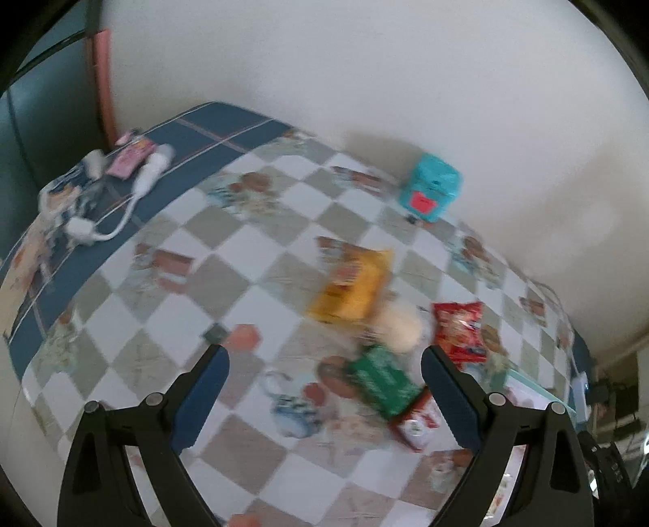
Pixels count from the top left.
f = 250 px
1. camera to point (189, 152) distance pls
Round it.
It's about 14 inches away.
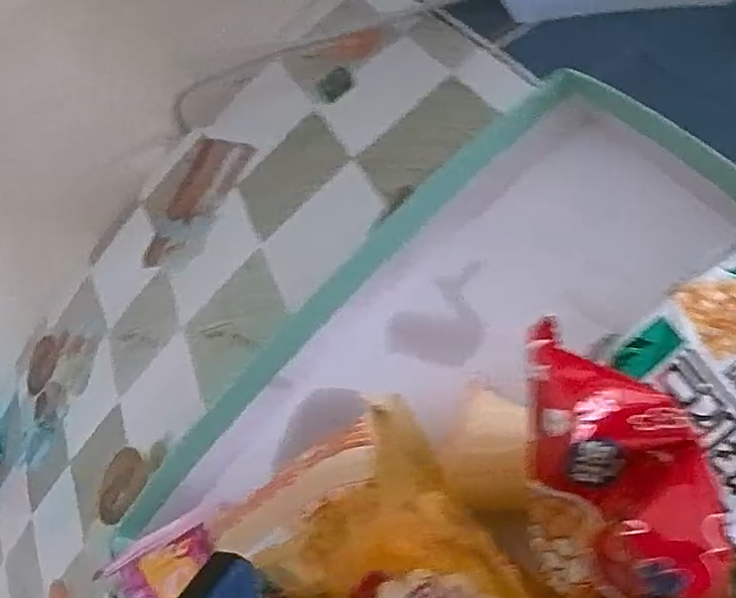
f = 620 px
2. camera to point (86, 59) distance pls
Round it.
It's about 15 inches away.
